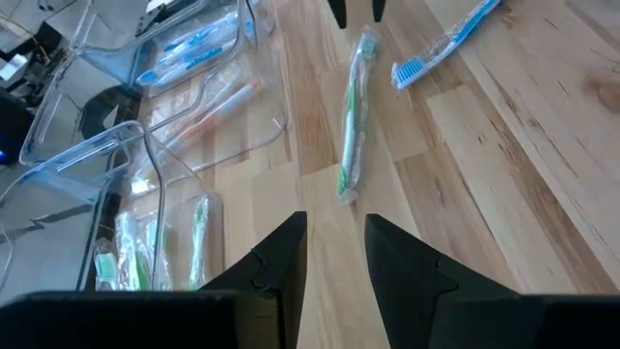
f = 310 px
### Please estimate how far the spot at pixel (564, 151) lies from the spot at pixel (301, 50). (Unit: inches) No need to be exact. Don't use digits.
eleven inches

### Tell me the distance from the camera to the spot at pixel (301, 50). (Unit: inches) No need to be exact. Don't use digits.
fifteen inches

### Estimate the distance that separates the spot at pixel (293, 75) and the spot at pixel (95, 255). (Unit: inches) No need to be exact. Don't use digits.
eleven inches

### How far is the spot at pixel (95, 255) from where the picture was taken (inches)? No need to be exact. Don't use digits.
thirteen inches

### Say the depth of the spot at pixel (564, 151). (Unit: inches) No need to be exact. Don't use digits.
eight inches

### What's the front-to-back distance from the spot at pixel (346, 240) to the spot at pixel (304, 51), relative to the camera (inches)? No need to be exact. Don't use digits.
five inches

